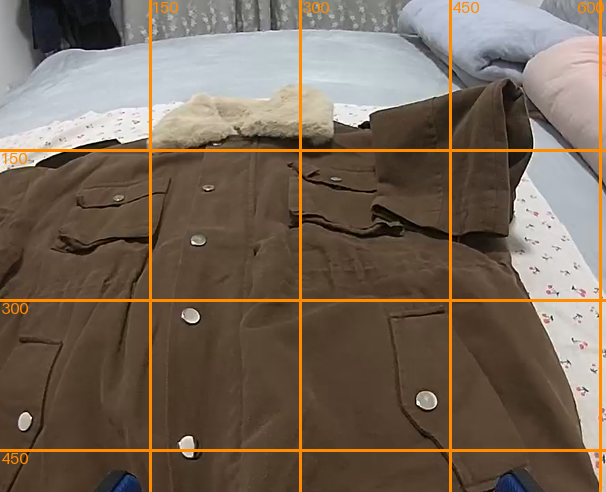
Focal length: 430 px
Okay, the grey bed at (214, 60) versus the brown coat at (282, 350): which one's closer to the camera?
brown coat

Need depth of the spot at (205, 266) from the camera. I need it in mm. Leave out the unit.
361

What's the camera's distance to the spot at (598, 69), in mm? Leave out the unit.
619

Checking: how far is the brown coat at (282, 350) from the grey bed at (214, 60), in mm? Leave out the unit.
1023

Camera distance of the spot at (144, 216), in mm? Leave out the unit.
432

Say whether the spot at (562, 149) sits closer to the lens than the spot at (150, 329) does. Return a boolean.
false

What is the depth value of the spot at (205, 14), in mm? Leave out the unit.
2195

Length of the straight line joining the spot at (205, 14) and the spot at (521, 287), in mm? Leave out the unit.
2456

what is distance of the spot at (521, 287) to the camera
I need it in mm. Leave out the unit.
340

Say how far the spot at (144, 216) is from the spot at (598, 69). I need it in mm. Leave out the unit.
805

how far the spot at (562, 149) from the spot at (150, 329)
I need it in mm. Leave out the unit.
736

